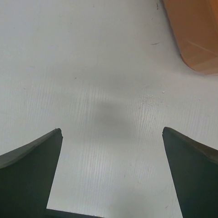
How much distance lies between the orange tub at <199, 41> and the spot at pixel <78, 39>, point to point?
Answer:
206 mm
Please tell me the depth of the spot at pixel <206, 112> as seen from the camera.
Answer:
331 mm
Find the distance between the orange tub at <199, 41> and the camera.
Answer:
219 mm
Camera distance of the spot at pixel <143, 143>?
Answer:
337 mm
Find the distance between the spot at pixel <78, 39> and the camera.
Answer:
328 mm
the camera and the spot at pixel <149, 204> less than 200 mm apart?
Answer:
no
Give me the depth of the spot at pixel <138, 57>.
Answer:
328 mm
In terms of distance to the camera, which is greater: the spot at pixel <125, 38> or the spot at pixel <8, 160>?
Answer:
the spot at pixel <125, 38>
